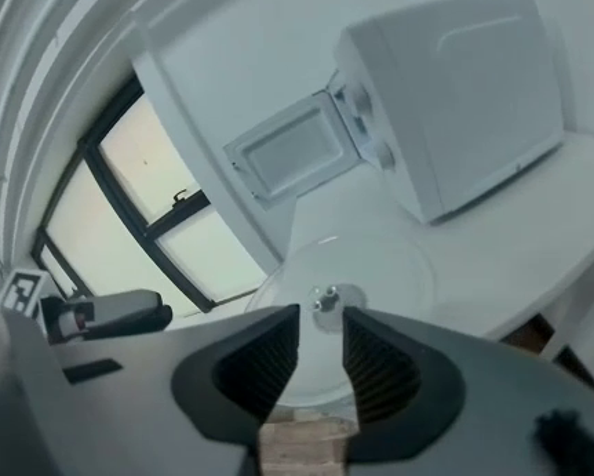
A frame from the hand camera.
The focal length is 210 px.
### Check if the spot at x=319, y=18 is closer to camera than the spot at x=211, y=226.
yes

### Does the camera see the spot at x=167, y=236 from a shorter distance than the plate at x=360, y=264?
no

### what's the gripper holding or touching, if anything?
looks like the edge of a clear round plate

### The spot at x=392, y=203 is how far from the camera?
345 mm

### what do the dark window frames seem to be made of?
metal, by the look of it

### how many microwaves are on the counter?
just one

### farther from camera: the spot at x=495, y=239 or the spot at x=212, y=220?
the spot at x=212, y=220

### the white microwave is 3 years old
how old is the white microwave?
the white microwave is 3 years old.

